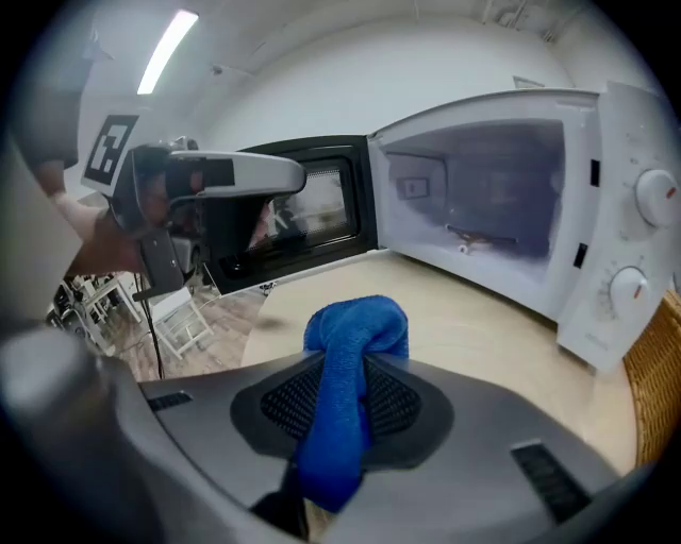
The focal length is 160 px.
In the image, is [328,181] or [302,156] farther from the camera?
[328,181]

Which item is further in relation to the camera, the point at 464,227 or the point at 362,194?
the point at 464,227

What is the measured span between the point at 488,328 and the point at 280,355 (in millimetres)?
247

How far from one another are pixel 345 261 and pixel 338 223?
86 mm

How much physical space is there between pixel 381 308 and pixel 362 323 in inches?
0.67

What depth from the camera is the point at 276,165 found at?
10.2 centimetres

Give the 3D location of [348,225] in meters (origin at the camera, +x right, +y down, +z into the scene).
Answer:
(0.012, -0.099, 0.324)

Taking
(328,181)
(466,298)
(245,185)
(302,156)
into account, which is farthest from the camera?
(328,181)

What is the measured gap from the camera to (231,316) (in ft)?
5.27

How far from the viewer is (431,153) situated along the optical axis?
0.31m

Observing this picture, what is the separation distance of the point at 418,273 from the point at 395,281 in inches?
1.97

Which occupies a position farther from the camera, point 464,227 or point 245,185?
point 464,227

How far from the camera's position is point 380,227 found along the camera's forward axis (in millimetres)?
335

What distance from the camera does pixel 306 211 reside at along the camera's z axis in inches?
11.36

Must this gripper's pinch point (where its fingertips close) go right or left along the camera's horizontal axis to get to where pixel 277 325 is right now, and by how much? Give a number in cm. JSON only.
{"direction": "left", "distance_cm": 8.5}

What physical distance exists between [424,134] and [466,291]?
24.2 cm

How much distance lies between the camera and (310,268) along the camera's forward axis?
0.32 meters

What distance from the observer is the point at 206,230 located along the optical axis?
11.2 centimetres

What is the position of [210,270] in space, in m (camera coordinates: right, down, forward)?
(-0.247, -0.006, 0.252)

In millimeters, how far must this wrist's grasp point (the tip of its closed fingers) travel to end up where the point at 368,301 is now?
42

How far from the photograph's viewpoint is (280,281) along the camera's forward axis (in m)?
0.33

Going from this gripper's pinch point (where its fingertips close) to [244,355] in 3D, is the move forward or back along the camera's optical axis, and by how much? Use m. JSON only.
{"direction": "forward", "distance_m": 0.064}

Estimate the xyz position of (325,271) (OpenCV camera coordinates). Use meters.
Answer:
(-0.037, -0.005, 0.338)

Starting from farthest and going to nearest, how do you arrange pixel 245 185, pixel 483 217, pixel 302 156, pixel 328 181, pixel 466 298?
1. pixel 483 217
2. pixel 328 181
3. pixel 302 156
4. pixel 466 298
5. pixel 245 185

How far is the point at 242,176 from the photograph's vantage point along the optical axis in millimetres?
90

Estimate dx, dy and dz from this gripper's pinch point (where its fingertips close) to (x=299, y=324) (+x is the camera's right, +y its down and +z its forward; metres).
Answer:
(-0.052, 0.017, 0.104)

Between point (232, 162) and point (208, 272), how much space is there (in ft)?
0.85
